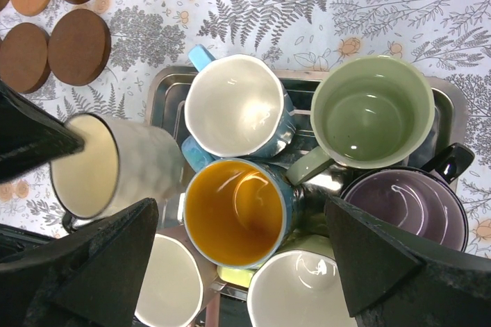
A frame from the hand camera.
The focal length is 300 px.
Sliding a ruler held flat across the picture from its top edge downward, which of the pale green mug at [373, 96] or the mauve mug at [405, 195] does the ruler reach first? The pale green mug
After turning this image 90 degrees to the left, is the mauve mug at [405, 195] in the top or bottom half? Top
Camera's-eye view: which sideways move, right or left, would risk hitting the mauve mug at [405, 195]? Right
